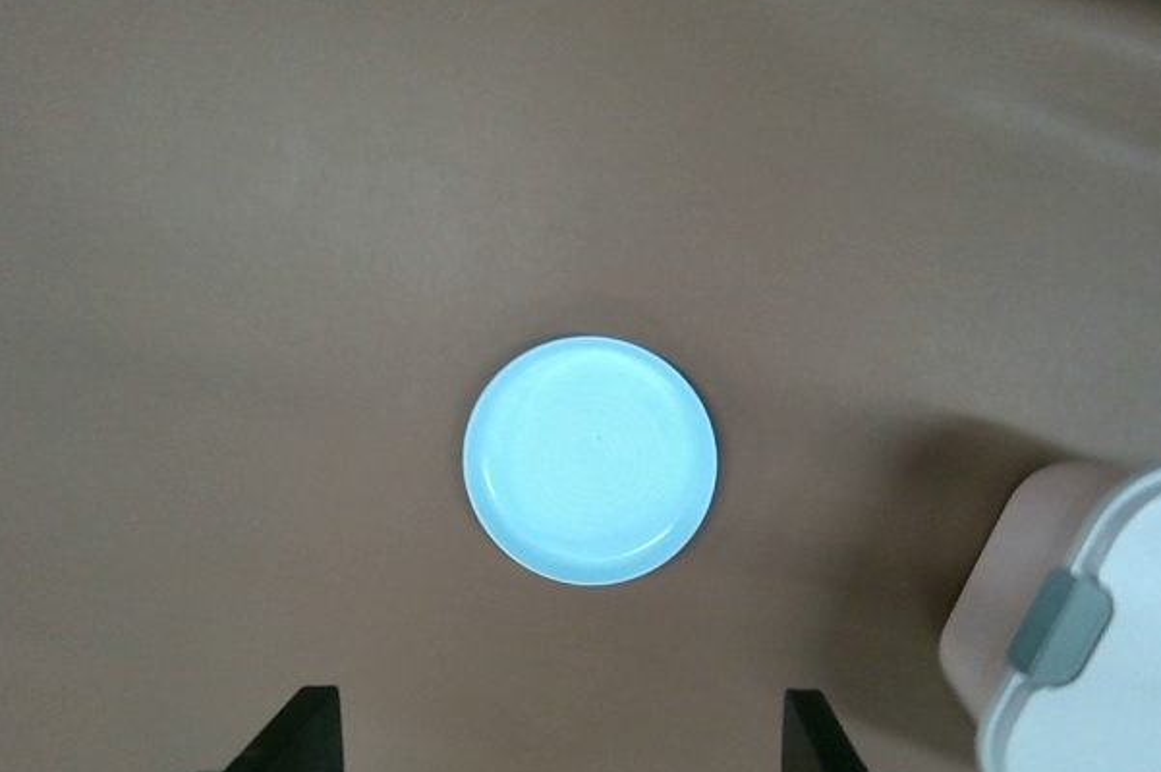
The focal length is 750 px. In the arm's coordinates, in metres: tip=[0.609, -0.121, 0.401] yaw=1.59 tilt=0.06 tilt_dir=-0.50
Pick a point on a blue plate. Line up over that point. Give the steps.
Blue plate: at (590, 462)
Going straight down, the gripper lands at: (611, 456)
Error right in the picture ≈ -0.017 m
Error up in the picture ≈ -0.005 m
Picture right, in the arm's axes = (cos(yaw), sin(yaw)) = (cos(1.59), sin(1.59)) = (-0.019, 1.000)
Picture up, in the arm's axes = (-sin(yaw), cos(yaw)) = (-1.000, -0.019)
Move = error right · picture right + error up · picture up = -0.017 · (-0.019, 1.000) + (-0.005) · (-1.000, -0.019) = (0.005, -0.017) m
Target = tip + move = (0.609, -0.121) + (0.005, -0.017) = (0.614, -0.138) m
Length of the move = √(0.005² + (-0.017)²) = 0.018 m
Lined up to begin with (within 0.02 m)? 0.018 < 0.02, so yes
